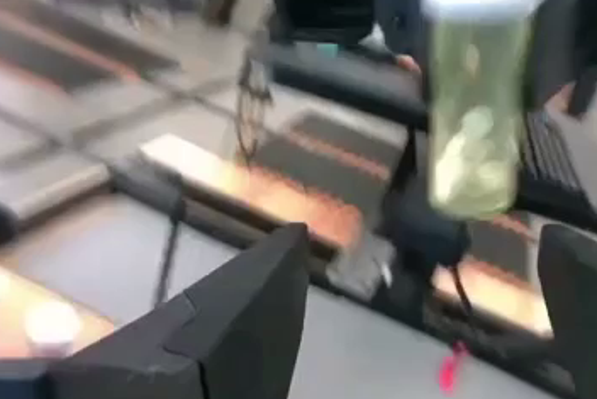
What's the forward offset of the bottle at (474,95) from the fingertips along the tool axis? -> approximately 3.5 centimeters
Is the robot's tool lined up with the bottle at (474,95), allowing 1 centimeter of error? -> no
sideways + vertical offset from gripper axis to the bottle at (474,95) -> right: 1.4 centimeters / up: 2.2 centimeters
